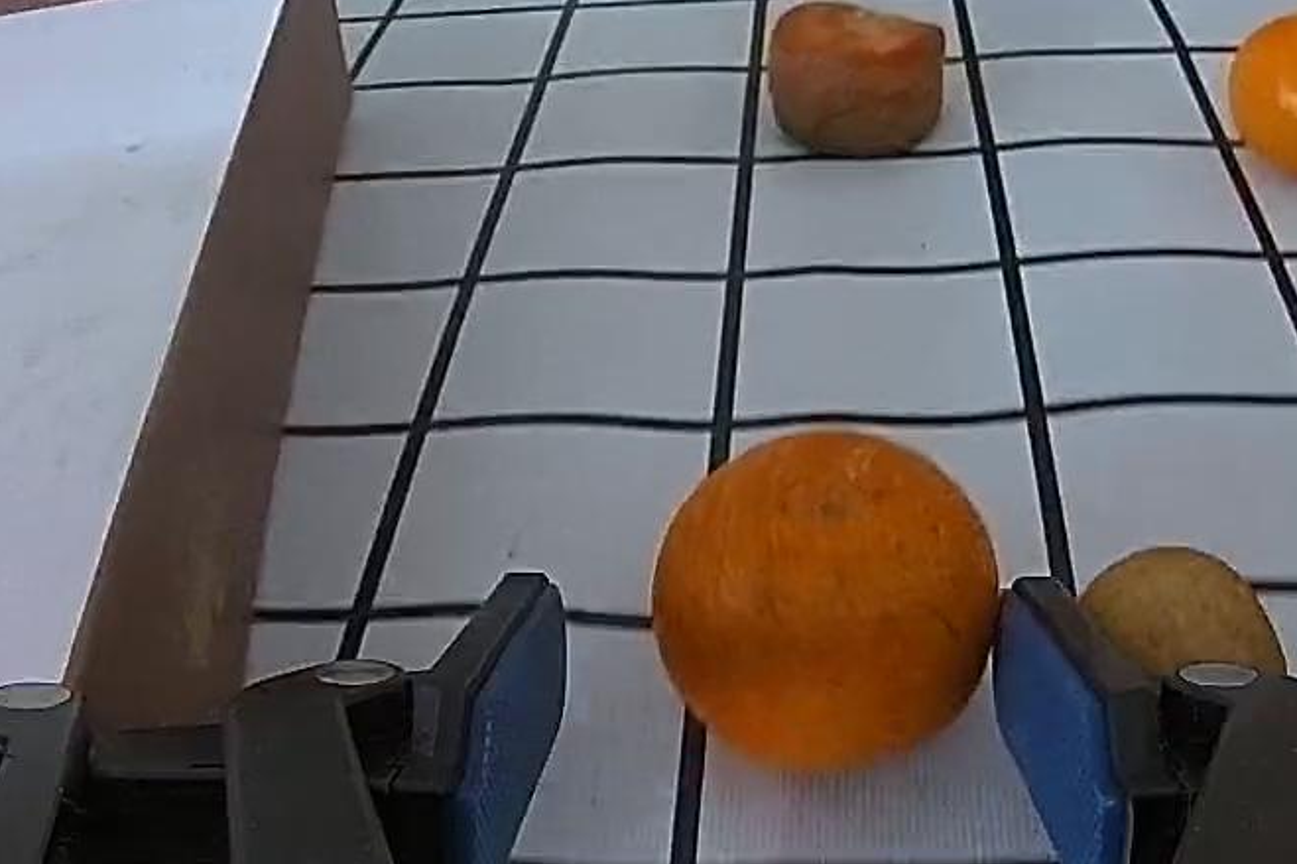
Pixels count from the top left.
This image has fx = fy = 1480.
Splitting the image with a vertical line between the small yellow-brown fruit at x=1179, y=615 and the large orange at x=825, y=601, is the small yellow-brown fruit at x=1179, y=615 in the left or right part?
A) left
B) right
B) right

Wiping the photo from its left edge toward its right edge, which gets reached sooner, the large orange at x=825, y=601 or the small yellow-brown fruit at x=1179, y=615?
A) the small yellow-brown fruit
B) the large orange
B) the large orange

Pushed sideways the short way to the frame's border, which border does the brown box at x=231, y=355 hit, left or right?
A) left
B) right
A) left

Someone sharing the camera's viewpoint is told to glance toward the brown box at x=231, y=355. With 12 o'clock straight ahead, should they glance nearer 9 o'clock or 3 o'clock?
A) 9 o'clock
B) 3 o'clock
A) 9 o'clock

